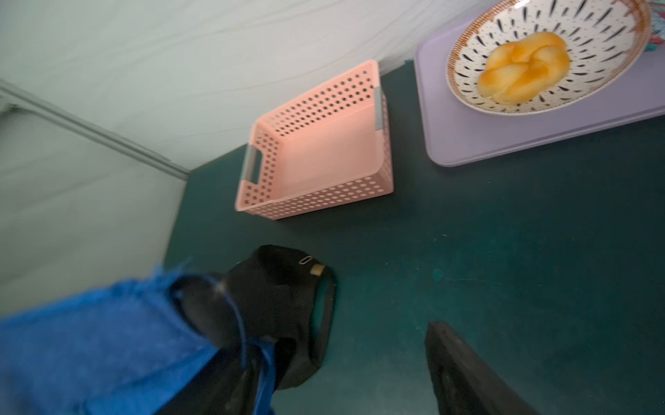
**Question:** How far forward along the tool axis does the bun located at (521, 72) sit relative to the gripper's fingertips?
**Answer:** 28.6 centimetres.

**Question:** teleop check: sideways distance from claw to the bun located at (521, 72)?
**Answer:** 23.5 centimetres right.

**Question:** Homework: given the wrist camera view, must the robot's hand move up or down to point directly at the bun located at (521, 72)?
**Answer:** Up.

